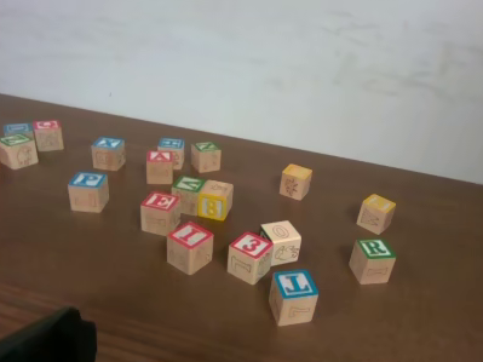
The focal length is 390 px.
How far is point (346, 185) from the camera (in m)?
0.549
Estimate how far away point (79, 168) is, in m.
0.485
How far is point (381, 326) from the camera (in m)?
0.331
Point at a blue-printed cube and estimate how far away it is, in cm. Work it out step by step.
Location: (90, 187)
Edges: (88, 172), (88, 211)
Size in the image = 211 - 172 = 39 px
Physical size: about 4.1 cm
Depth = focal length * physical size / size in the image = 390 * 4.1 / 39 = 41.0 cm
